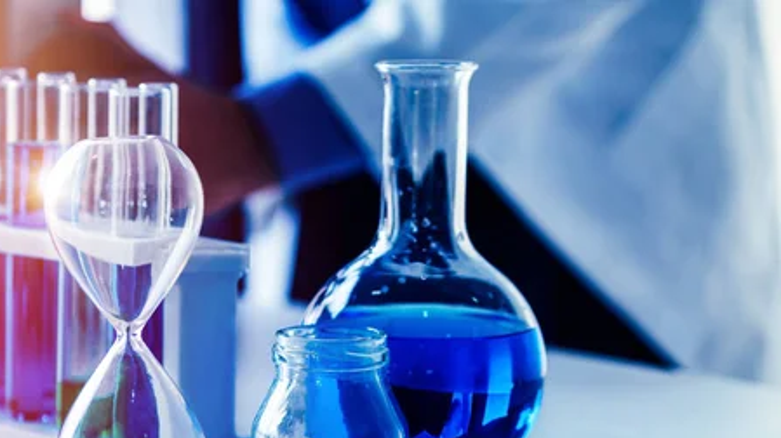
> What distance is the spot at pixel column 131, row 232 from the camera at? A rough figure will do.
0.81 m
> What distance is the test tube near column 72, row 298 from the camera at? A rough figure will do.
0.88 m
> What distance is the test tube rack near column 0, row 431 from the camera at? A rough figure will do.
0.90 m
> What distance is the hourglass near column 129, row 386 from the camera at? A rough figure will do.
0.79 m
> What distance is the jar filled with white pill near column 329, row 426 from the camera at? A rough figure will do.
0.81 m
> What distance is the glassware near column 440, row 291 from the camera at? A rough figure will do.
0.86 m
